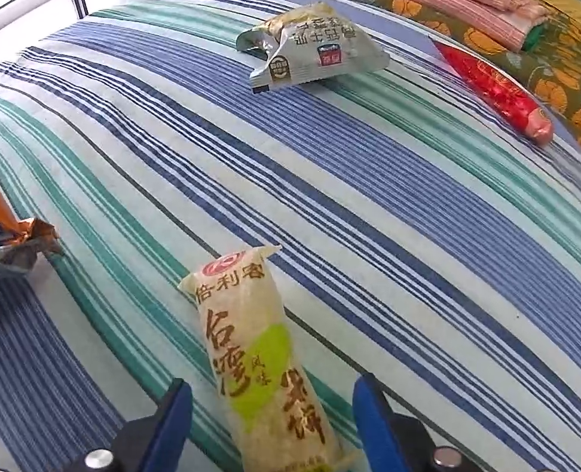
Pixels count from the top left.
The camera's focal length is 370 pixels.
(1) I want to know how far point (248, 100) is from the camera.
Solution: That's 22 cm.
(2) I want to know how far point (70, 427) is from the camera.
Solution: That's 11 cm.
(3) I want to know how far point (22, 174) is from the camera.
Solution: That's 18 cm.
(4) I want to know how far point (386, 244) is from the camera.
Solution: That's 17 cm.
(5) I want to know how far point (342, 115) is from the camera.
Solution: That's 22 cm.
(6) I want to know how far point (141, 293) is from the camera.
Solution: That's 14 cm.
